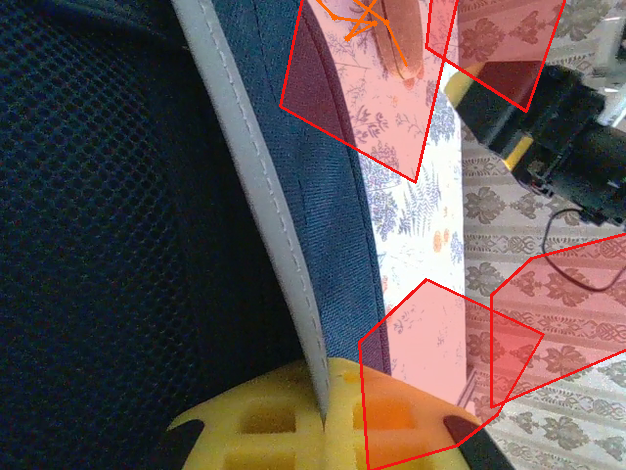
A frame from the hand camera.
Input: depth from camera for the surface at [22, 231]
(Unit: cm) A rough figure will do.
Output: Seen from the camera, the surface at [22, 231] lies at a depth of 6 centimetres.
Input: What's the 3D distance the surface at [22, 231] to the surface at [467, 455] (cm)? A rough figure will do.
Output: The estimated distance from the surface at [467, 455] to the surface at [22, 231] is 8 centimetres.
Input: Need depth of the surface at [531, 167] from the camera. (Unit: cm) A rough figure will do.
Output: The estimated depth of the surface at [531, 167] from the camera is 26 centimetres.
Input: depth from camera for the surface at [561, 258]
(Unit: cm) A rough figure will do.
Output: Along the camera's viewing axis, the surface at [561, 258] is 64 centimetres out.
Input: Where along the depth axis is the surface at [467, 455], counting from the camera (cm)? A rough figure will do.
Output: The surface at [467, 455] has a depth from the camera of 5 centimetres.
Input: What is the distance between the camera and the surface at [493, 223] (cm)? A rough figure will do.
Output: From the lens, the surface at [493, 223] is about 69 centimetres away.
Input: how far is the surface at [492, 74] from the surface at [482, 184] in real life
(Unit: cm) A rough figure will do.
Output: As the crow flies, the surface at [482, 184] to the surface at [492, 74] is 47 centimetres.
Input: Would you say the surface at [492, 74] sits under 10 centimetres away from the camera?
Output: No
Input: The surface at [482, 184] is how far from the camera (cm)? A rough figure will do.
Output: In this image, the depth of the surface at [482, 184] is roughly 69 centimetres.
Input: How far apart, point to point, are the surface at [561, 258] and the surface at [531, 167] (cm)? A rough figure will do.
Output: The direct distance between the surface at [561, 258] and the surface at [531, 167] works out to 47 centimetres.
